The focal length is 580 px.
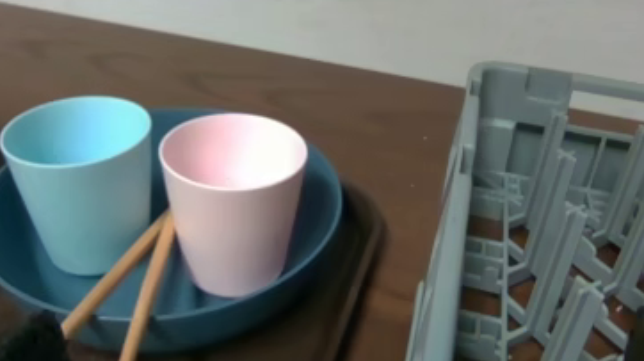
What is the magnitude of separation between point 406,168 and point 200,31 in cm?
33.3

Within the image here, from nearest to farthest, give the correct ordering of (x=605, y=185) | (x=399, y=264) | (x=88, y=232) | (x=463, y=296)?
(x=88, y=232) → (x=463, y=296) → (x=399, y=264) → (x=605, y=185)

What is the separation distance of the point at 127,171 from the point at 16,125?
68mm

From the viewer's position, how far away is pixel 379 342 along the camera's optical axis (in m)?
0.31

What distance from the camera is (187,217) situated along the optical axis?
0.29m

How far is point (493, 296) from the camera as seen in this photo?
334 millimetres

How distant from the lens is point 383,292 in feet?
1.13

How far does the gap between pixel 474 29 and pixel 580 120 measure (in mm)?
135

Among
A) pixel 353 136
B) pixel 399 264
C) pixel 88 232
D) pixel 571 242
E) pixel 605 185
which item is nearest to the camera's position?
pixel 571 242

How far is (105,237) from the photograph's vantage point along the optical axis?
0.31m

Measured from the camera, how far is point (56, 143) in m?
0.33

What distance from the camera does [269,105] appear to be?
0.54 meters

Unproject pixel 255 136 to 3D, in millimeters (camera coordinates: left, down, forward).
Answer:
(37, -25, 324)

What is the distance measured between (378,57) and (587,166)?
274mm

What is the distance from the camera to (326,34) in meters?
0.61

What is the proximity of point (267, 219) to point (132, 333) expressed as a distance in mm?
78

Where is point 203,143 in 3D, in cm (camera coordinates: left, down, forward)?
(6.5, -2.1, 32.0)

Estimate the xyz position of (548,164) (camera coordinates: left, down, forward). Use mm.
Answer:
(-154, -11, 387)

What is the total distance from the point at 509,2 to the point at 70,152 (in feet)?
1.35

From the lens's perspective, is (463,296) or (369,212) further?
(369,212)

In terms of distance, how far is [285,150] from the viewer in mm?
312

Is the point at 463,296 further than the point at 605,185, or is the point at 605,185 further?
the point at 605,185
